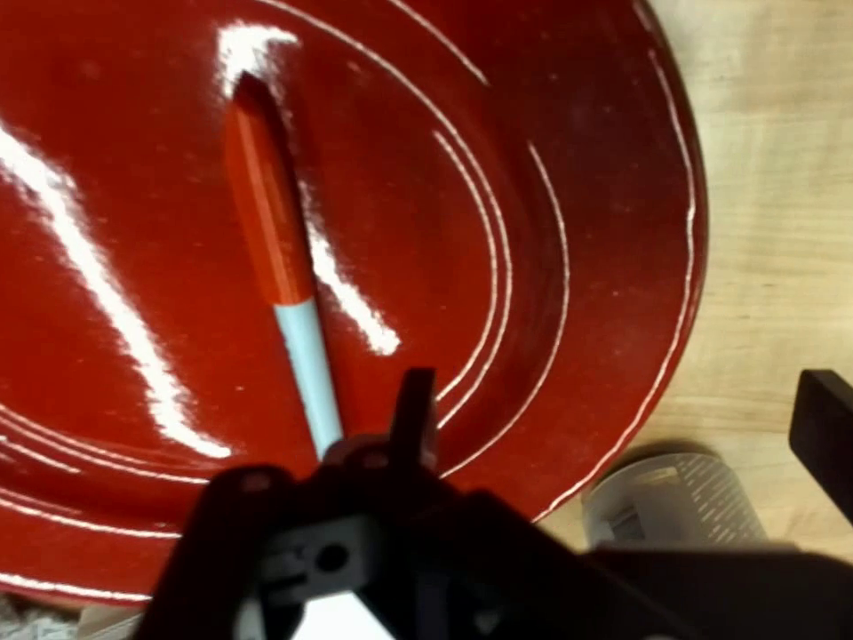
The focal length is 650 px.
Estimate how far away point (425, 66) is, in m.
0.14
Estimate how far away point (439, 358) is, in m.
0.20
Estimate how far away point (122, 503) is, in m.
0.22
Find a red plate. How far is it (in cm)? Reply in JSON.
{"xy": [602, 177], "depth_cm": 15.2}
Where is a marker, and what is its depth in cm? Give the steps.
Position in the image: (269, 204)
Edge pixels: (254, 272), (312, 258)
Apparent size = √((312 - 254)² + (272 - 258)²) = 60 px
Real size ≈ 1.4 cm
Depth = focal length × real size / apparent size = 650 × 1.4 / 60 = 15.2 cm
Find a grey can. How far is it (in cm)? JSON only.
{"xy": [665, 497], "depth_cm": 24.0}
